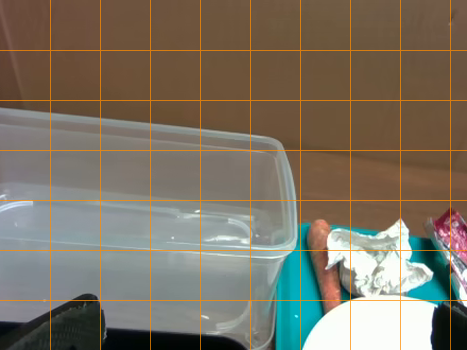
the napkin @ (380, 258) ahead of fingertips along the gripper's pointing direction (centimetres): 18.5
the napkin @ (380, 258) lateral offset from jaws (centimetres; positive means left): -10.2
